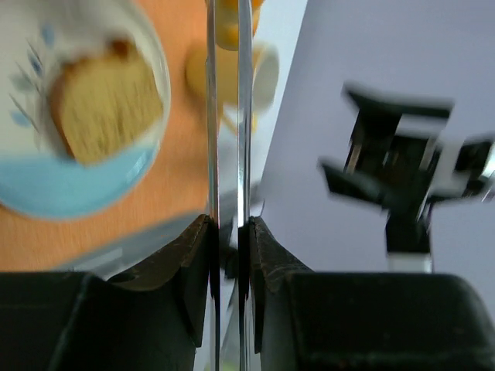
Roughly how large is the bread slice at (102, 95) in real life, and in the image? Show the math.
Physical size ≈ 8.6 cm
Endpoints: (84, 58), (127, 145)
Size in pixels = √((127 - 84)² + (145 - 58)²) = 97 px
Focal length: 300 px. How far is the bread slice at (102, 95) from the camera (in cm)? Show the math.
Depth = focal length × physical size / size in pixels = 300 × 8.6 / 97 = 26.6 cm
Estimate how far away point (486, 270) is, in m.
0.68
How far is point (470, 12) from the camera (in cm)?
61.6
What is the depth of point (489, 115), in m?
0.63
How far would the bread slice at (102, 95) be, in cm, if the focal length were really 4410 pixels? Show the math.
Depth = focal length × physical size / size in pixels = 4410 × 8.6 / 97 = 391.0 cm
